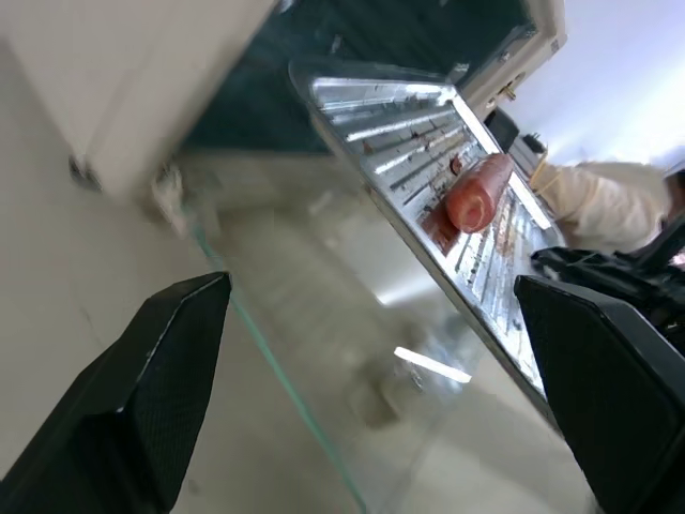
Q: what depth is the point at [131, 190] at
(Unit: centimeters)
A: 17.8 cm.
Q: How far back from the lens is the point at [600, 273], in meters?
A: 0.221 m.
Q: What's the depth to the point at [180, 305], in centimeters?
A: 7.4 cm.
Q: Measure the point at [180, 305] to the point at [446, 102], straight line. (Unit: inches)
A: 12.6 in.
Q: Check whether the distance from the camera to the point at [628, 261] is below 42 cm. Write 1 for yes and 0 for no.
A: 1
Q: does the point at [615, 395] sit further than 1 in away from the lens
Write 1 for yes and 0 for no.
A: 1
